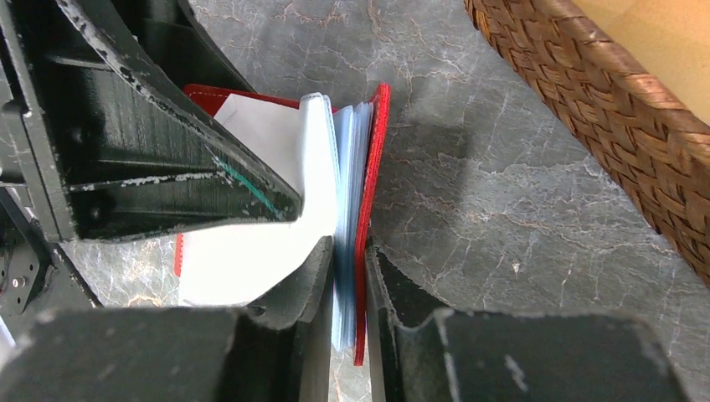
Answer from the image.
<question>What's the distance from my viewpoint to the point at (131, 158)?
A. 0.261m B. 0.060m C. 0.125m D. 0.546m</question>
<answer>C</answer>
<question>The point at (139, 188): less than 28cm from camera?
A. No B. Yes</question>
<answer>B</answer>
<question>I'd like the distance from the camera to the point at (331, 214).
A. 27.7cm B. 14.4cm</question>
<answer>B</answer>
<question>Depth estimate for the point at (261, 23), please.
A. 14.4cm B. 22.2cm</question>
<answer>B</answer>
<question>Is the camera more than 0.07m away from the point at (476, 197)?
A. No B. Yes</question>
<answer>B</answer>
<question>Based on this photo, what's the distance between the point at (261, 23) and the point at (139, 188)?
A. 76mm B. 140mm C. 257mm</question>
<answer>B</answer>
